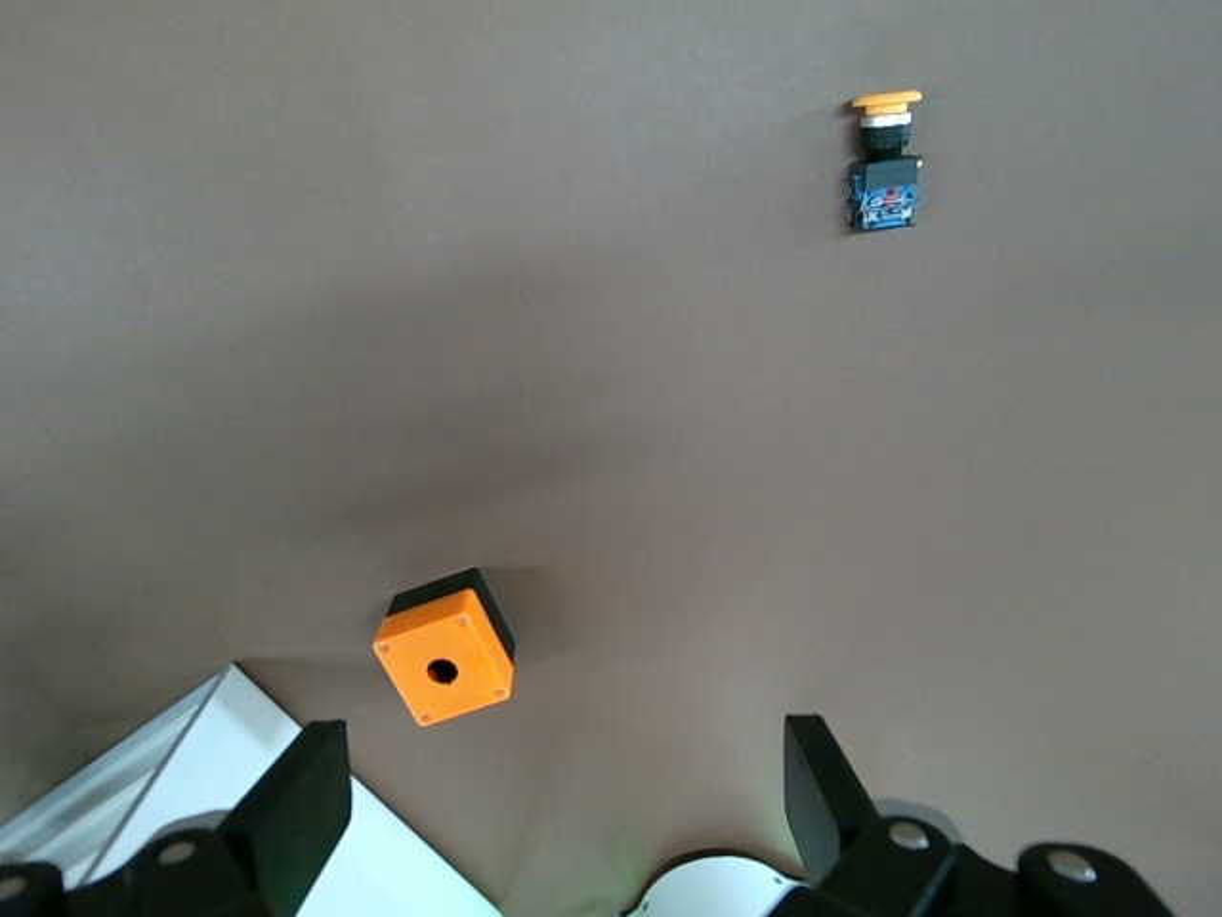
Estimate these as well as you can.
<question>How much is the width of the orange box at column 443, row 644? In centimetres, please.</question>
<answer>9 cm</answer>
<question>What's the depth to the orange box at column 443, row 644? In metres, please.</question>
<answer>0.51 m</answer>
